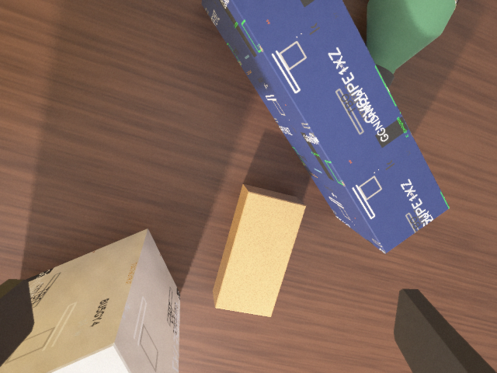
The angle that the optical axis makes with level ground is 74 degrees.
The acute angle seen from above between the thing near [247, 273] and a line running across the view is 74 degrees.
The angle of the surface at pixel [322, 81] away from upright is 90 degrees.
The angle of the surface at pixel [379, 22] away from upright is 22 degrees.
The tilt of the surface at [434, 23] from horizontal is 35 degrees.
